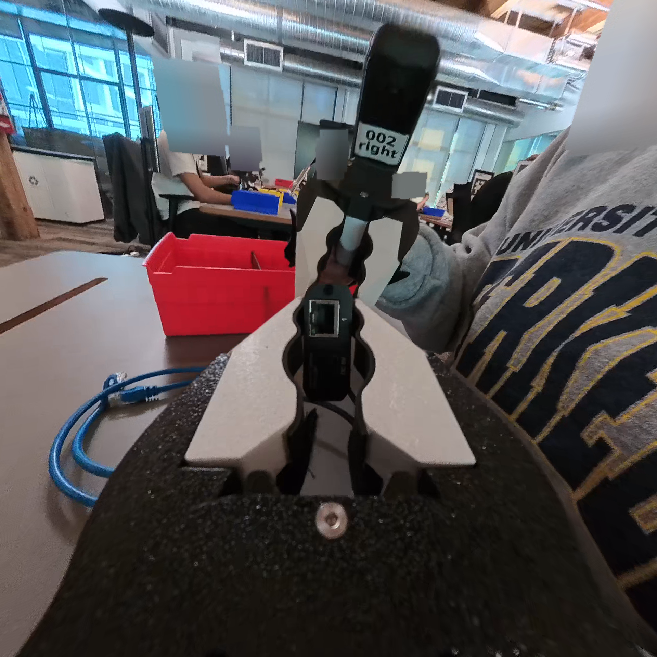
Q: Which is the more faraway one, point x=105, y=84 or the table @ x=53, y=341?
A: It would be point x=105, y=84.
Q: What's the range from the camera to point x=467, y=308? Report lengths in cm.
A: Somewhere near 35.2 cm.
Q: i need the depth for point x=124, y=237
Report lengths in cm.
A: Approximately 178.8 cm.
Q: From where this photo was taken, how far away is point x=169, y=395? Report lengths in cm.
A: Looks like 28.5 cm.
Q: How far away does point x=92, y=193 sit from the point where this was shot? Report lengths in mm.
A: Approximately 3613 mm.
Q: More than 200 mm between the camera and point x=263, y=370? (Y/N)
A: N
